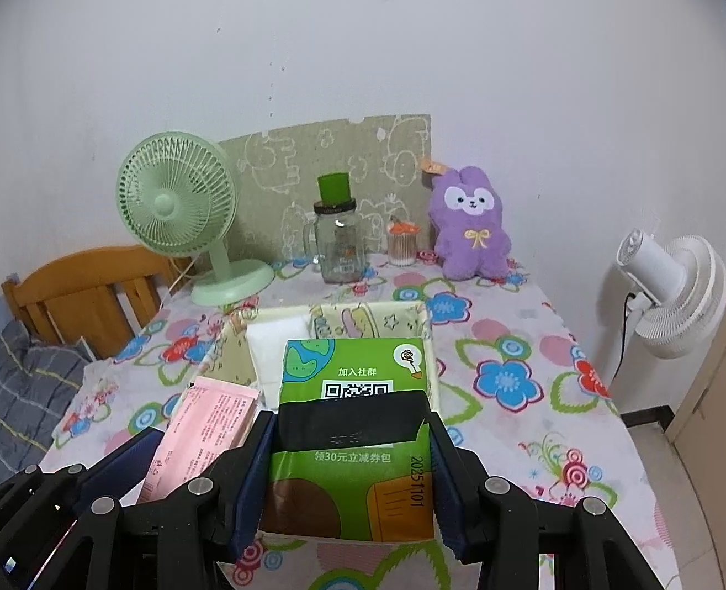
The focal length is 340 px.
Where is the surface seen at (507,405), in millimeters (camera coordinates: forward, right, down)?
(312, 149, 109)

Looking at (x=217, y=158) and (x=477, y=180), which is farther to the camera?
(x=477, y=180)

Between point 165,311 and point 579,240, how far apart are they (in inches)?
35.03

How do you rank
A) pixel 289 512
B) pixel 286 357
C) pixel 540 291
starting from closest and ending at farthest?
pixel 289 512
pixel 286 357
pixel 540 291

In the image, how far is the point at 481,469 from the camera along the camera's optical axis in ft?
0.256

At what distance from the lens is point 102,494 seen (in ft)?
0.279

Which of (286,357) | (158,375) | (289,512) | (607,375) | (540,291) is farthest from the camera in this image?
(607,375)

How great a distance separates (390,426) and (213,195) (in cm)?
46.8

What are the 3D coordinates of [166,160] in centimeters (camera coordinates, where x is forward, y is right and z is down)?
(41.1, -28.2, -20.6)

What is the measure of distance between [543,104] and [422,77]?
0.246 metres

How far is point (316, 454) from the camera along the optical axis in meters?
0.091

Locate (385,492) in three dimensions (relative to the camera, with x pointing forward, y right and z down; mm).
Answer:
(82, 7, 54)

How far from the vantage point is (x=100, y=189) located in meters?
0.639

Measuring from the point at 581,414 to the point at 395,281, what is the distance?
1.206 ft

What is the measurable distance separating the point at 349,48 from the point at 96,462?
75.3 cm

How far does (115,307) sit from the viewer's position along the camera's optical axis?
0.782 metres

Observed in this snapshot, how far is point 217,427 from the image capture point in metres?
0.127

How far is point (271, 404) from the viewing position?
31.8cm

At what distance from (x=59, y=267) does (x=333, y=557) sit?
3.478 ft

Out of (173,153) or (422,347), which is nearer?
(422,347)

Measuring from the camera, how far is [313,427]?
98 millimetres

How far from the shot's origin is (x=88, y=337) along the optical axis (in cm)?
82.7

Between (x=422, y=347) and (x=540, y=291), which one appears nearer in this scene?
(x=422, y=347)
